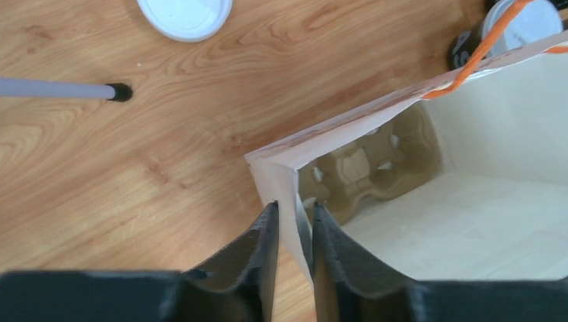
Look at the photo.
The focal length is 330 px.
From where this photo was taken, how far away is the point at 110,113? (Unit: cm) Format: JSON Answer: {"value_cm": 36.7}
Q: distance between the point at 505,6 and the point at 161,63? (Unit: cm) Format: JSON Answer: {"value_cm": 37.0}
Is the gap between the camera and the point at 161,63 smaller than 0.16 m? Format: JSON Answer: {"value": false}
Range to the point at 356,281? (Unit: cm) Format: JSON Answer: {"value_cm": 6.9}
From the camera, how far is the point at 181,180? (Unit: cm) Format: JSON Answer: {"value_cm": 38.2}
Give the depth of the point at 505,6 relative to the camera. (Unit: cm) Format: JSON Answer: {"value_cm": 33.7}
